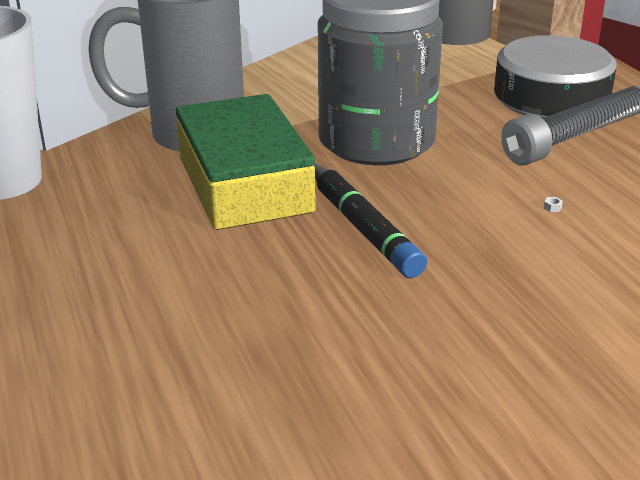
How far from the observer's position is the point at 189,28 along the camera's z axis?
1.957ft

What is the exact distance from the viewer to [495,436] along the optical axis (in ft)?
1.36

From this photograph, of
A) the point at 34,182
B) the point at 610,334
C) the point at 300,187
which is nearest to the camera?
the point at 610,334

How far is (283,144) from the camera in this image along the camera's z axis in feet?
1.86

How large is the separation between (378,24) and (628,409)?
0.27m

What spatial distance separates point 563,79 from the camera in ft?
2.17

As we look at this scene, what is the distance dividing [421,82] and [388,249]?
0.13 meters

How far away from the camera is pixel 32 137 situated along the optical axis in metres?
0.59

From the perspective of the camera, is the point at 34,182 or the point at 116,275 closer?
the point at 116,275

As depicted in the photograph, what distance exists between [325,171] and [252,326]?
141mm

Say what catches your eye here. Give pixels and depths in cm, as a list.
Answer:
- can (552,74): 66.4 cm
- marker (371,223): 53.8 cm

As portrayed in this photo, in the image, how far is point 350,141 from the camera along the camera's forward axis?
2.020 feet

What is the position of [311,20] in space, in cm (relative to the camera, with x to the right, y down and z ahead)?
(-0.7, -18.7, 81.4)

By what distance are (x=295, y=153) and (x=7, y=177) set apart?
0.18m

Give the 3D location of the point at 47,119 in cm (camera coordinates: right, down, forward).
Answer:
(-18.2, -8.0, 63.8)

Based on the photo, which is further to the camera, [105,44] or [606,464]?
[105,44]

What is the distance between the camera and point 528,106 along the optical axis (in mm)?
679

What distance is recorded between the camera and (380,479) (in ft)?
1.29
